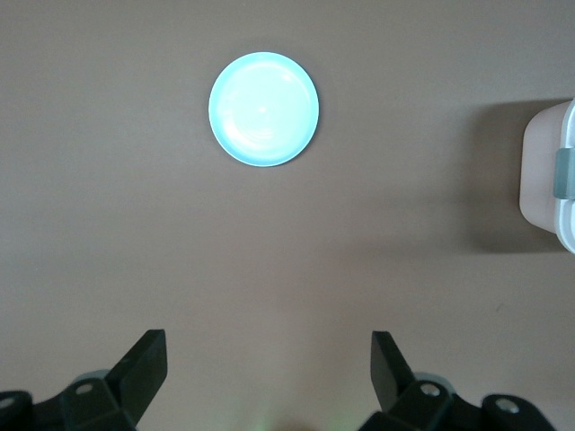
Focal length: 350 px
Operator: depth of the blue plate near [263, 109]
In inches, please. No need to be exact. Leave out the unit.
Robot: 23
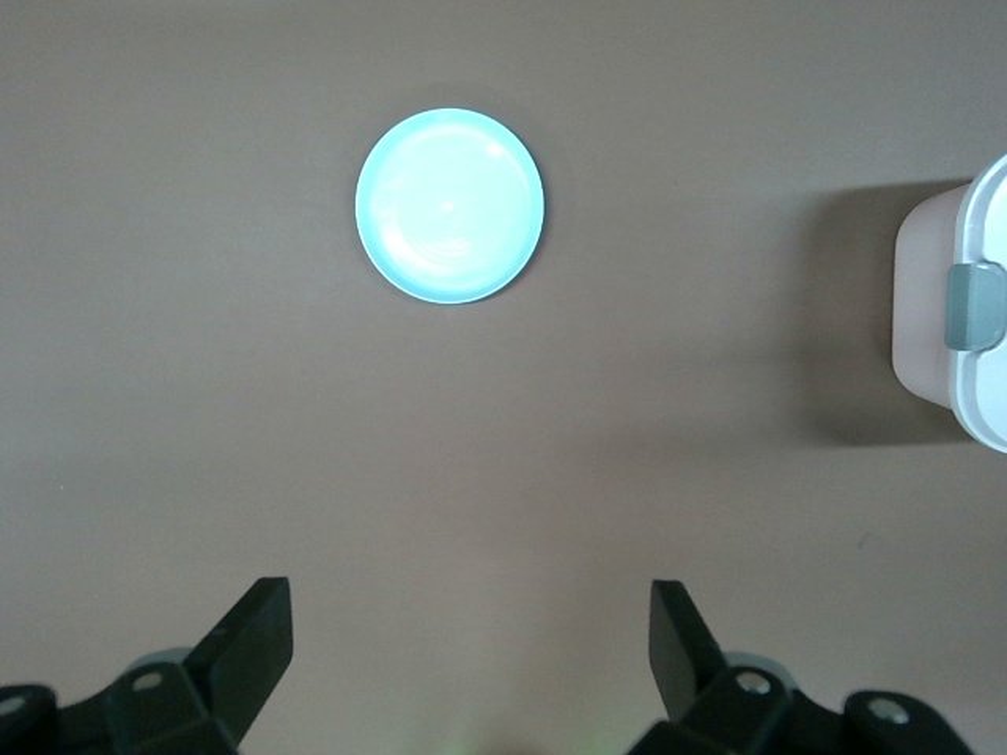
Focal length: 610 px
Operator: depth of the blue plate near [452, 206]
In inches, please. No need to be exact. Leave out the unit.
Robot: 24
